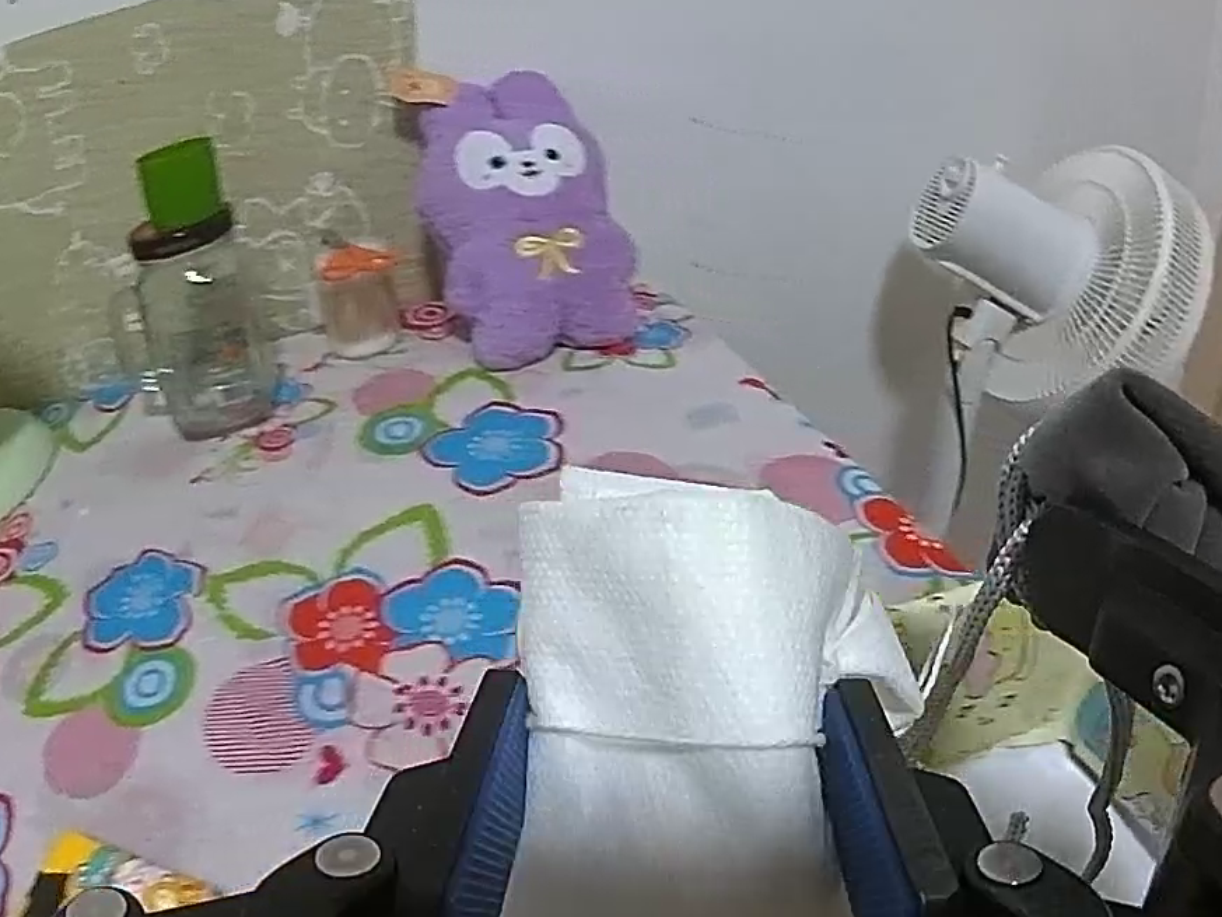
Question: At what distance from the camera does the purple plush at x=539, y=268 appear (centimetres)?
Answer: 55 centimetres

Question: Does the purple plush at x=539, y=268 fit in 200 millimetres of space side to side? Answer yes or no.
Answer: yes

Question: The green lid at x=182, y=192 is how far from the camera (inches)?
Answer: 17 inches

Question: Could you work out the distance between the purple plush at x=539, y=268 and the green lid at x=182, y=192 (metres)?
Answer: 0.24 metres

